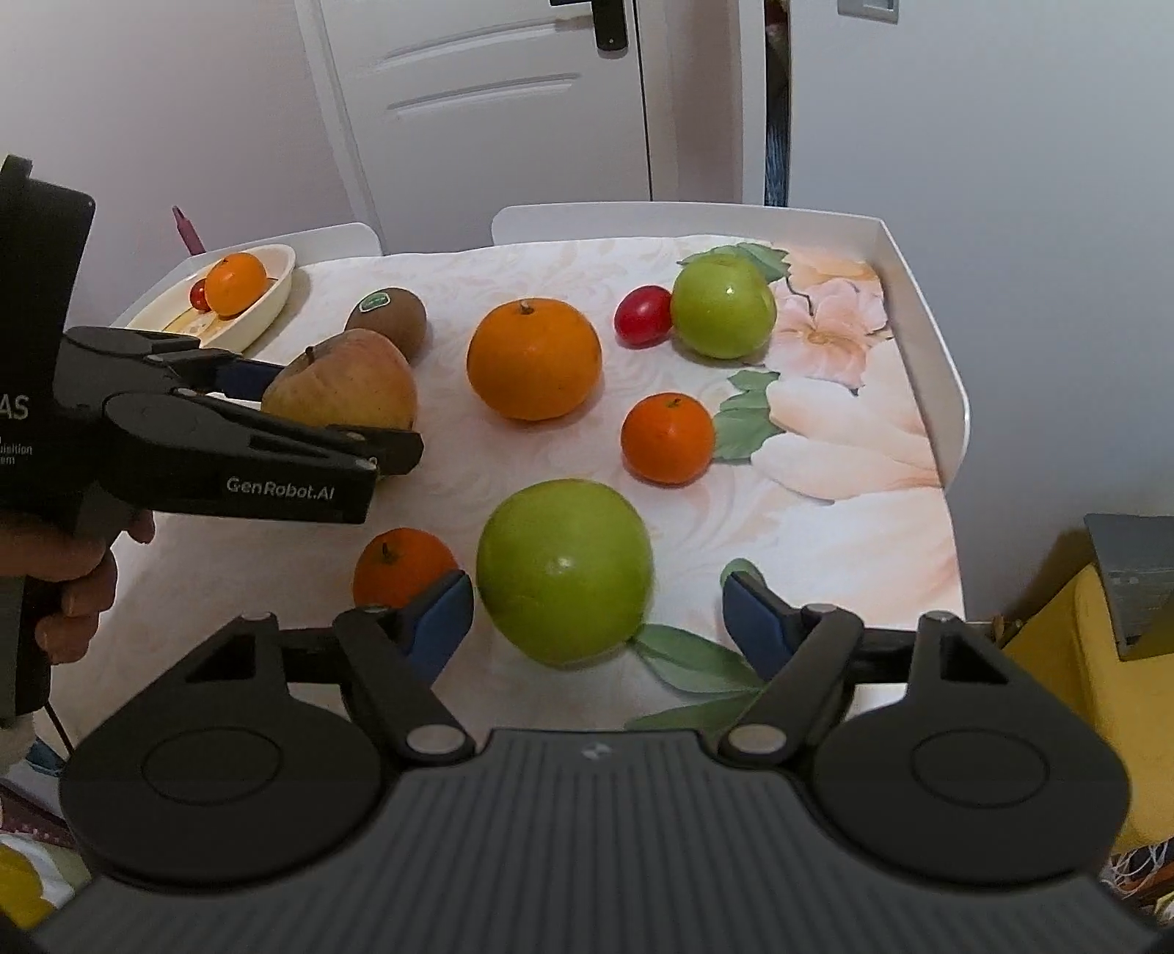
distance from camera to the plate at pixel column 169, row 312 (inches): 15.5
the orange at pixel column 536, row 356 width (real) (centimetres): 6.0
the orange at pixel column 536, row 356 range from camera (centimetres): 22.4
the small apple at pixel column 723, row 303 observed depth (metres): 0.243
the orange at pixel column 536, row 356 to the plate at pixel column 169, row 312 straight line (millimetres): 428
